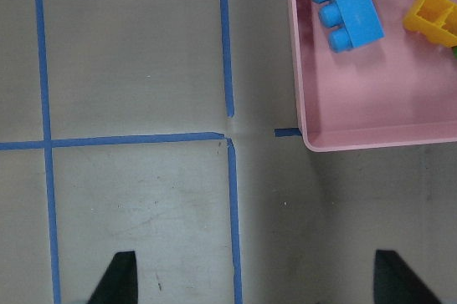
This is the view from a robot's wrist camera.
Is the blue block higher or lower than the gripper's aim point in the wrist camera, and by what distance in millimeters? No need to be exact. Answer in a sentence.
Shift 153 millimetres up to line up.
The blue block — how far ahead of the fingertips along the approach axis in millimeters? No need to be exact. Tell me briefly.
Close to 309 millimetres.
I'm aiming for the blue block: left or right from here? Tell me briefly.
Should be right.
